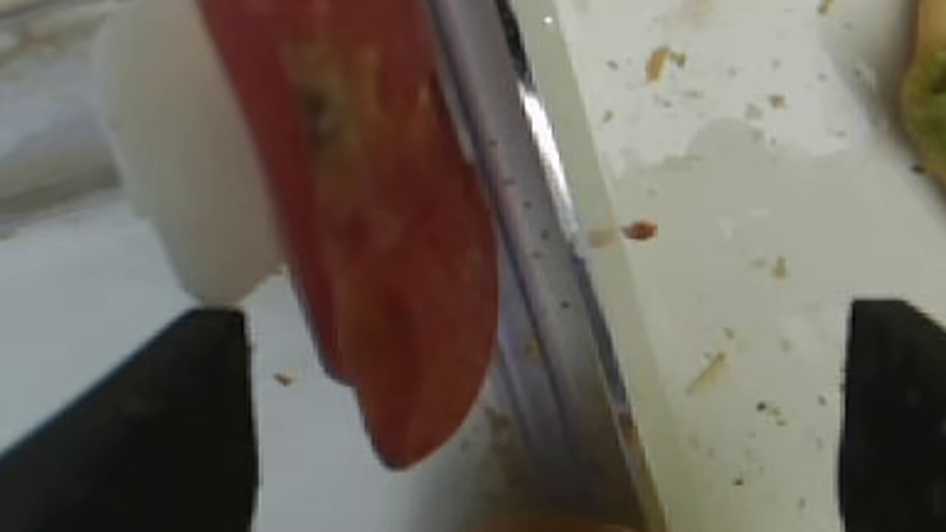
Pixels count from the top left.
- The tomato slice seen at (331, 75): how far in front of the fingers, along the direction the hand points, in cm? No need to be exact. Digits only.
= 3
- Operator question: is the tomato slice seen at (331, 75) to the gripper's left in this view? Write 1 for yes and 0 for no.
= 1
